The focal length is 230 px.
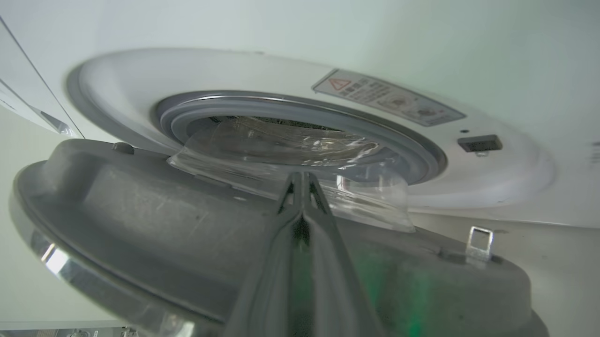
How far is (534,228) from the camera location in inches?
17.70

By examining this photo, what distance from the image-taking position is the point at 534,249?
0.45m

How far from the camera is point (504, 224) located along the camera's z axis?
1.585 feet

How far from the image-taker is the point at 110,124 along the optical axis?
25.8 cm

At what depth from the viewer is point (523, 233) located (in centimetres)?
46.4

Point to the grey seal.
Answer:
(211, 106)

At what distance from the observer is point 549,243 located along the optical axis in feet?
1.41

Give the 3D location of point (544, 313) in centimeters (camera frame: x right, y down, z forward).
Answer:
(47.8, 28.3, 40.6)

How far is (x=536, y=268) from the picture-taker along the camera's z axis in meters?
0.43

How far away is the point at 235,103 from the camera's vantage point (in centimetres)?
16.8
